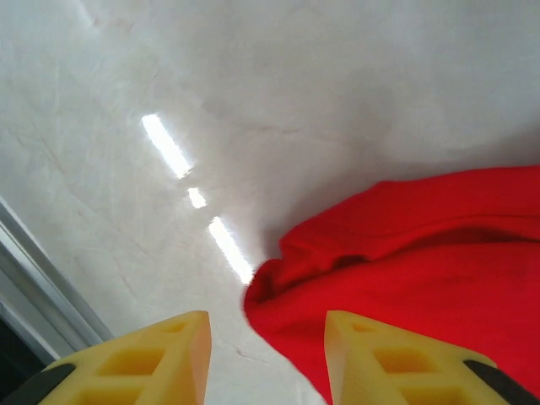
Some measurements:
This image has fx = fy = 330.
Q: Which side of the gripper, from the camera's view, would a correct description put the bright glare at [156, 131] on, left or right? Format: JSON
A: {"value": "left"}
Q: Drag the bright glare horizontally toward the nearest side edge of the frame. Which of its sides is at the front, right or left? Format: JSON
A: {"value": "left"}
